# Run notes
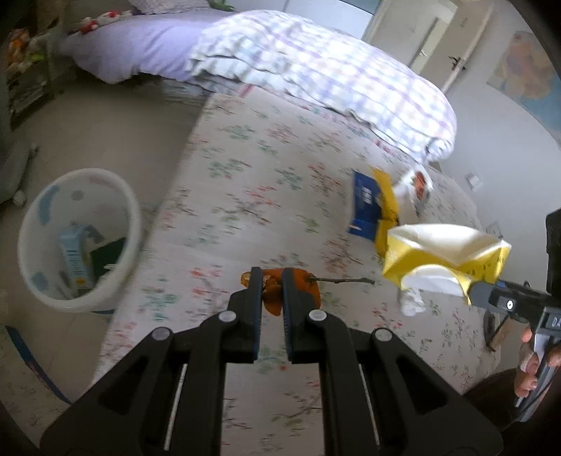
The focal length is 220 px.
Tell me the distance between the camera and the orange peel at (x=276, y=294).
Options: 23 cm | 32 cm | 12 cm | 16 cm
12 cm
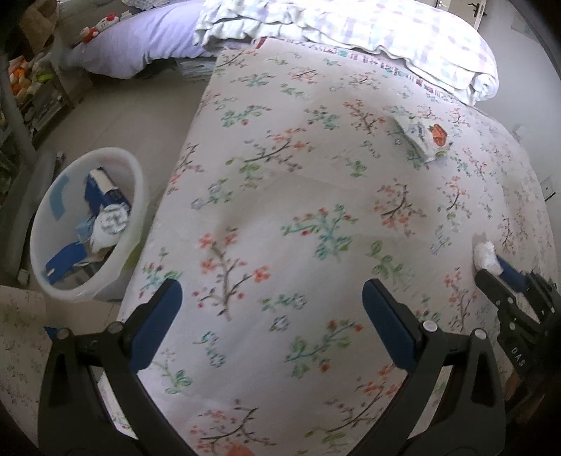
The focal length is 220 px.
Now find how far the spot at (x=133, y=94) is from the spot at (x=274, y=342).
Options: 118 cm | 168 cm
118 cm
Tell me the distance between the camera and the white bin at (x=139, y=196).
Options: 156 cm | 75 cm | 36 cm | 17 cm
17 cm
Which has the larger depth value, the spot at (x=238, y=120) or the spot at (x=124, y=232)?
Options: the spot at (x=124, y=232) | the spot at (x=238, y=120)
the spot at (x=238, y=120)
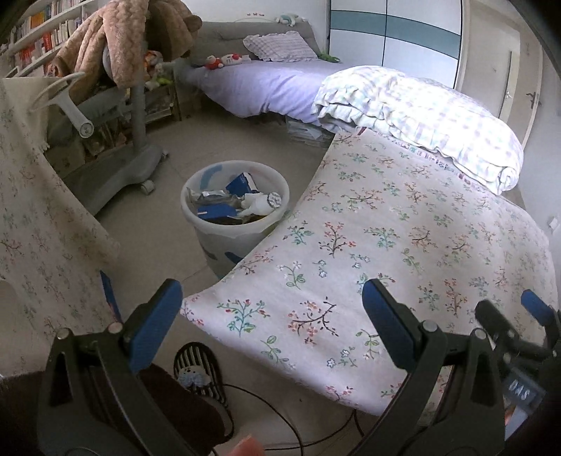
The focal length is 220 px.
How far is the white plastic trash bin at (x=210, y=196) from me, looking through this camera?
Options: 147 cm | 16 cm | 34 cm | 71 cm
34 cm
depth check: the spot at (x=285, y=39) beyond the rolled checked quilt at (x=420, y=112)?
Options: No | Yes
Yes
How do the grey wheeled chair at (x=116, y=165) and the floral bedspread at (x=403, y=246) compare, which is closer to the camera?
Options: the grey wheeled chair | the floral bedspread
the floral bedspread
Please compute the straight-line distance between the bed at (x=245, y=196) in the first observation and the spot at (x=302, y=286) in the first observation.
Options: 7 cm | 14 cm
14 cm
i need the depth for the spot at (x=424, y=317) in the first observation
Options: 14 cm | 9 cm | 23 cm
23 cm
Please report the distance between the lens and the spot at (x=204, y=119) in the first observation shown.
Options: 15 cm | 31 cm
31 cm
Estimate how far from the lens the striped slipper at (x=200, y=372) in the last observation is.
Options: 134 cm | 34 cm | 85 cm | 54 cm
34 cm
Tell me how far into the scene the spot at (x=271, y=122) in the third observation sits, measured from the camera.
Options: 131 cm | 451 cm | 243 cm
131 cm
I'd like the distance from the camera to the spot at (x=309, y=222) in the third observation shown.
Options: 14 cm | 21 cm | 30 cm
30 cm
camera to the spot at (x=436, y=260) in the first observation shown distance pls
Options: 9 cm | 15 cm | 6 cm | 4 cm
15 cm
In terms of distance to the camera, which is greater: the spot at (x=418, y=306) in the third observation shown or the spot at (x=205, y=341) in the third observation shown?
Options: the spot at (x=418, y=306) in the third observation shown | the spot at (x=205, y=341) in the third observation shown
the spot at (x=205, y=341) in the third observation shown
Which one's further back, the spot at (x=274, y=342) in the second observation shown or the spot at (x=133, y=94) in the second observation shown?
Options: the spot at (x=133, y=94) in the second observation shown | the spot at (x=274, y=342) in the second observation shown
the spot at (x=133, y=94) in the second observation shown
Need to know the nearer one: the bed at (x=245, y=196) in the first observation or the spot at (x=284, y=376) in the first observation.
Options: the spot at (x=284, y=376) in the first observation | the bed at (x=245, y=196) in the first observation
the spot at (x=284, y=376) in the first observation
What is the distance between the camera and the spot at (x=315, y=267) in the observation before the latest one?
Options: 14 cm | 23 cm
14 cm
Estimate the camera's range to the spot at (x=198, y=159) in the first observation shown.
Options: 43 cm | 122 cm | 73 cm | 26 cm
26 cm
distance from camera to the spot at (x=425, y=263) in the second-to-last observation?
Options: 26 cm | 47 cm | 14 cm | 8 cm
14 cm
